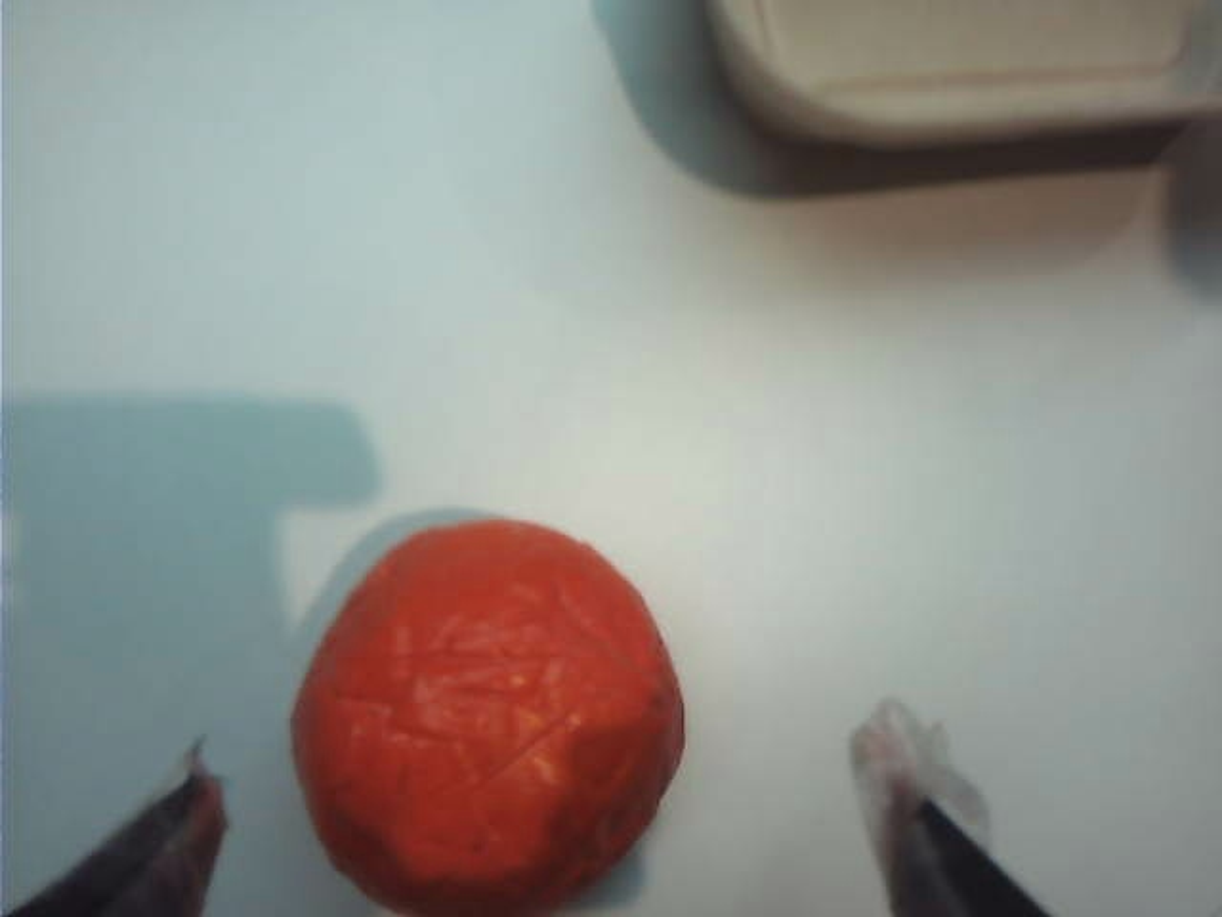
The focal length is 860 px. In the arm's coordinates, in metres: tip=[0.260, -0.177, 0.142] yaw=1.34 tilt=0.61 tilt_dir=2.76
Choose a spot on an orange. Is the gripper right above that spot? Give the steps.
Orange: pixel (491, 717)
Where the gripper would land: (537, 726)
Error right in the picture ≈ -0.008 m
Error up in the picture ≈ 0.001 m
Picture right, in the arm's axes = (cos(yaw), sin(yaw)) = (cos(1.34), sin(1.34)) = (0.229, 0.973)
Picture up, in the arm's axes = (-sin(yaw), cos(yaw)) = (-0.973, 0.229)
Move = error right × picture right + error up × picture up = -0.008 × (0.229, 0.973) + 0.001 × (-0.973, 0.229) = (-0.003, -0.008) m
Target = tip + move = (0.260, -0.177) + (-0.003, -0.008) = (0.257, -0.185) m
Distance to move = √((-0.003)² + (-0.008)²) = 0.009 m
Lined up (within 0.02 m)? 0.009 < 0.02, so yes
